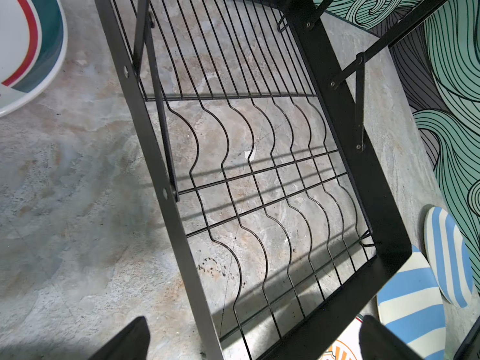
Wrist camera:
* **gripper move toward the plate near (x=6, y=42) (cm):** 20 left; 11 up; 15 forward
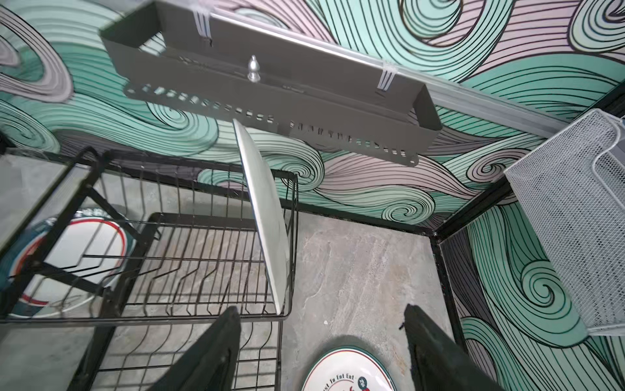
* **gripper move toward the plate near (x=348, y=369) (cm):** 6 right; 40 down; 18 forward
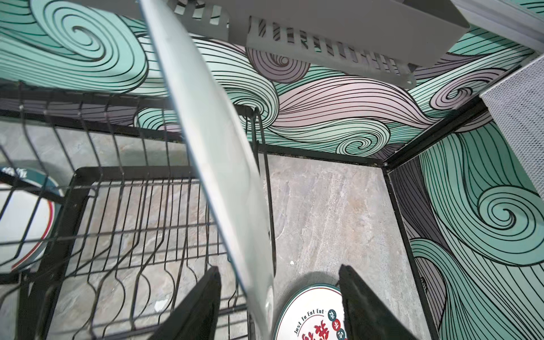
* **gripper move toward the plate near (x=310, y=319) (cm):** 6 right; 33 down; 15 forward
